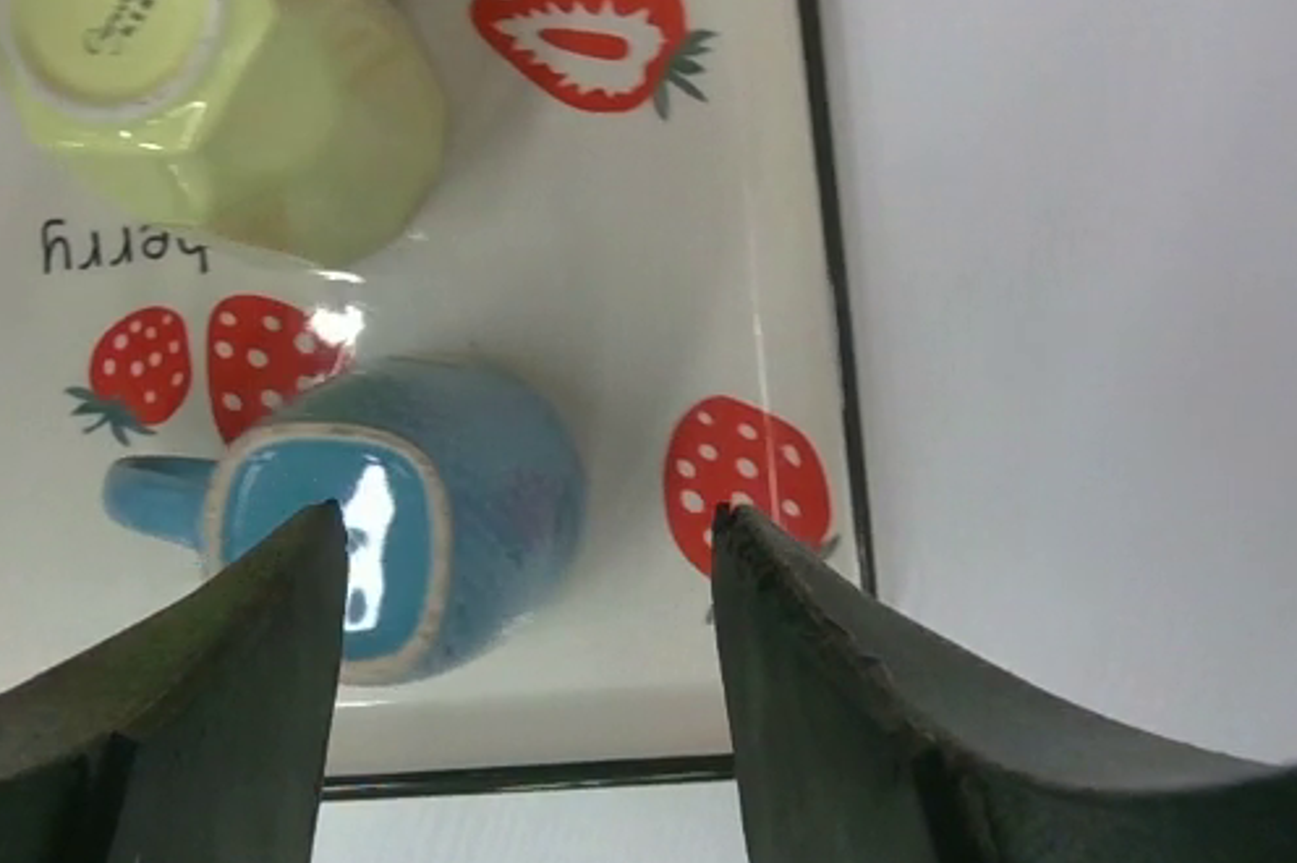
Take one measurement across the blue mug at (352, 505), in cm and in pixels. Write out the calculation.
Real size ≈ 6.1 cm
Endpoints: (308, 394), (421, 678)
Size in the image = √((421 − 308)² + (678 − 394)²) = 306 px
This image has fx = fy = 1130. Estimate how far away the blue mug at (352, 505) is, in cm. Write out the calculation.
Distance = focal length × real size ÷ size in the image = 1130 × 6.1 ÷ 306 = 22.5 cm
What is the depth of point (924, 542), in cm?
30.2
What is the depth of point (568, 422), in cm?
31.5
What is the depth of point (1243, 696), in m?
0.29
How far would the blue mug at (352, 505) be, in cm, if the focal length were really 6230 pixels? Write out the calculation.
Distance = focal length × real size ÷ size in the image = 6230 × 6.1 ÷ 306 = 124.2 cm
